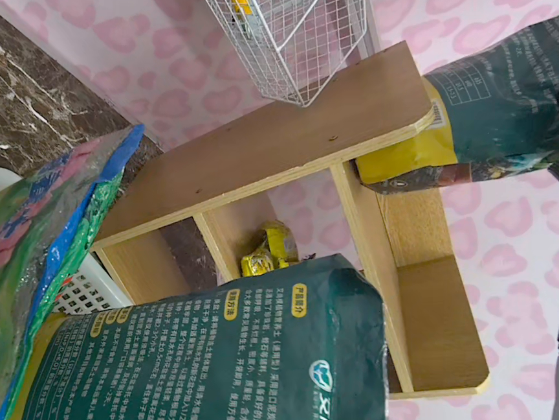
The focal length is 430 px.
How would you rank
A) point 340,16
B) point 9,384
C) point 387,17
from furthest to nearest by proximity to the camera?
point 387,17
point 340,16
point 9,384

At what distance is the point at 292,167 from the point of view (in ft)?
1.559

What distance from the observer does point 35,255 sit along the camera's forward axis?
0.582ft

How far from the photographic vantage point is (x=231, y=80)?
2.590ft

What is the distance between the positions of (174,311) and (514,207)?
30.12 inches

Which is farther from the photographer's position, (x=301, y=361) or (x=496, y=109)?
(x=496, y=109)

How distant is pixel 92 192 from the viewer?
0.717 ft

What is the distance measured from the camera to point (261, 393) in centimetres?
21.1

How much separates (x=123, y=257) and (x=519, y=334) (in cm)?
64.8

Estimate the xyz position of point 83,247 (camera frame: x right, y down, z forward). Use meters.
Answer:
(-0.098, 0.016, 0.205)

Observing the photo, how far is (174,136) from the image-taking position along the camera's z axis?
858mm

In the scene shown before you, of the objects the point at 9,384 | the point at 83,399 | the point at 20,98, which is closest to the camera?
the point at 9,384

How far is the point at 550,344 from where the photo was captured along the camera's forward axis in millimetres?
818

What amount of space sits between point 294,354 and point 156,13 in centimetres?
55.0

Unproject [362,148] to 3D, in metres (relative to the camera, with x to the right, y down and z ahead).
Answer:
(0.068, -0.050, 0.458)

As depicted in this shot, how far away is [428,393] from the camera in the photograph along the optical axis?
592mm

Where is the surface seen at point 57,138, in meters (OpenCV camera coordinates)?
(-0.293, -0.095, 0.546)

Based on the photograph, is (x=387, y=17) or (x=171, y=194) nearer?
(x=171, y=194)

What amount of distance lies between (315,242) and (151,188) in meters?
0.453

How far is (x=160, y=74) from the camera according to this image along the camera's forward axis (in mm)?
720

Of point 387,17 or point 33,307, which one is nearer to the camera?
point 33,307

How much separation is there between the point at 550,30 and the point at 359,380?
46.3 cm

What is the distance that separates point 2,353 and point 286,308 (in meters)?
0.145
